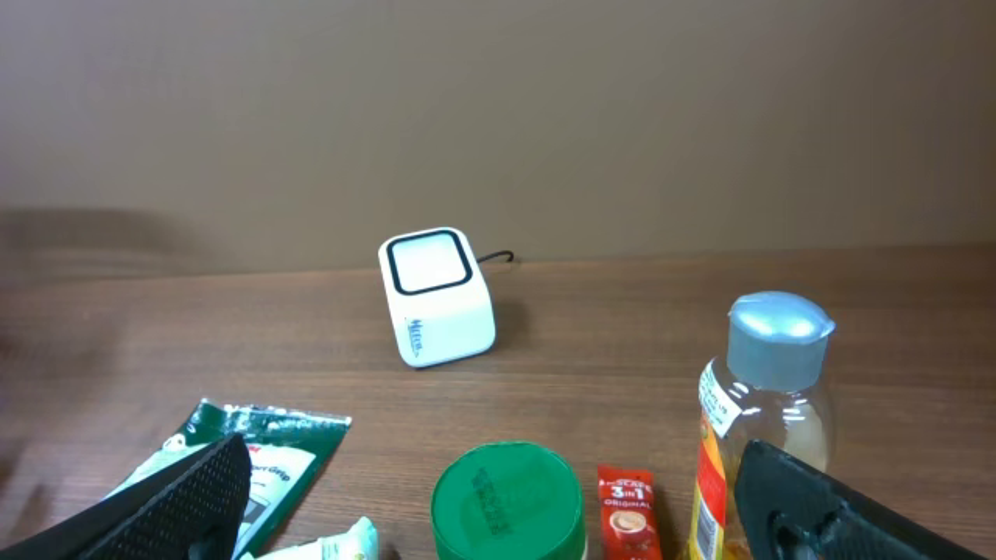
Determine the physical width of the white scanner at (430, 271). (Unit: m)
Close to 0.086 m.
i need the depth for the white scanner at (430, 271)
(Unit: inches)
Roughly 18.3 in from the viewpoint.
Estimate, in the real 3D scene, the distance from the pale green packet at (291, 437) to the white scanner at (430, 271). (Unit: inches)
Around 7.1 in, point to point.
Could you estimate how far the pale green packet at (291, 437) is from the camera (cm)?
38.4 cm, roughly.
